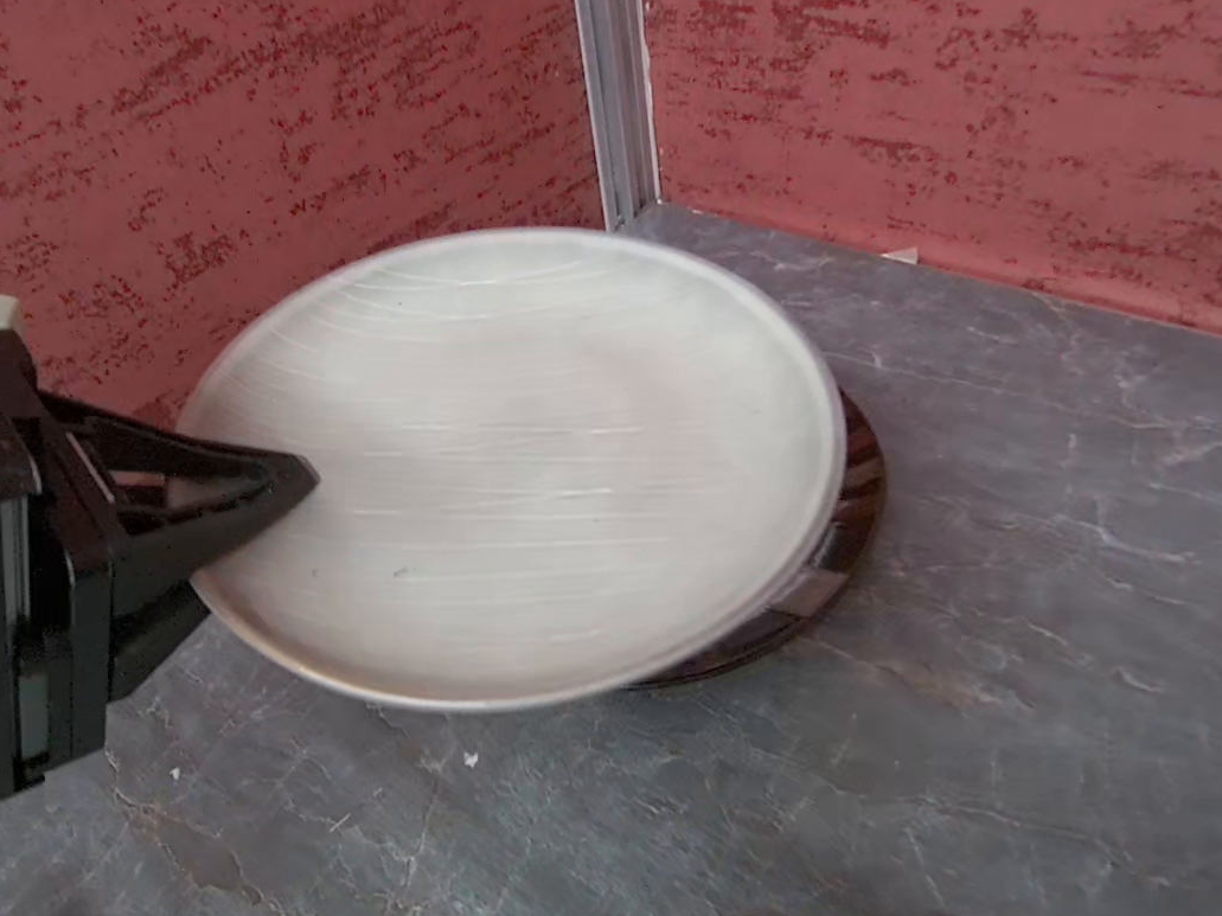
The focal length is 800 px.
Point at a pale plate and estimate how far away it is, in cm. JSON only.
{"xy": [558, 412], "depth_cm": 27.5}
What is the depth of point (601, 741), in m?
0.315
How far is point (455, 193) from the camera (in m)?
0.580
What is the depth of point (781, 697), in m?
0.310
